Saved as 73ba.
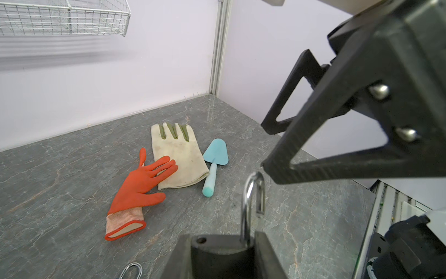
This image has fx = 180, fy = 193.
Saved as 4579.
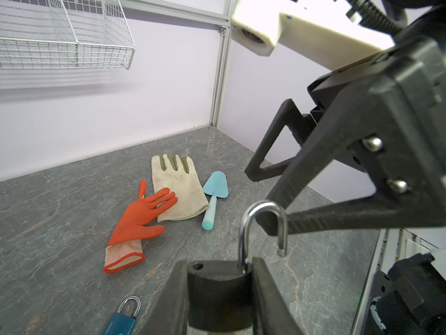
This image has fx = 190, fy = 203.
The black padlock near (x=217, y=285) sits 3 inches from the camera.
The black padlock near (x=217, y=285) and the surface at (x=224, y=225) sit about 15 inches from each other.
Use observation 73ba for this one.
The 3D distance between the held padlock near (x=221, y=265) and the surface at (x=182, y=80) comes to 30 inches.
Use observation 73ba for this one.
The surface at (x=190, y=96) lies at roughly 33 inches from the camera.
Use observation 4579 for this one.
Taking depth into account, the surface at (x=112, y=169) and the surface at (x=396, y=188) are 24 inches apart.
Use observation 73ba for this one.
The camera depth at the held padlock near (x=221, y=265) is 3 inches.
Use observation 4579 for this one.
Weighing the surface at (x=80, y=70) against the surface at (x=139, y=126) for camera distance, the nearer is the surface at (x=80, y=70).
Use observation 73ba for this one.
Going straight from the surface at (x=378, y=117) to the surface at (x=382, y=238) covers 19 inches.
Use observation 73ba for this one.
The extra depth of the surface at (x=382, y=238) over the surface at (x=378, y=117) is 13 inches.
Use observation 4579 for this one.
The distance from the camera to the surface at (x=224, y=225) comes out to 18 inches.
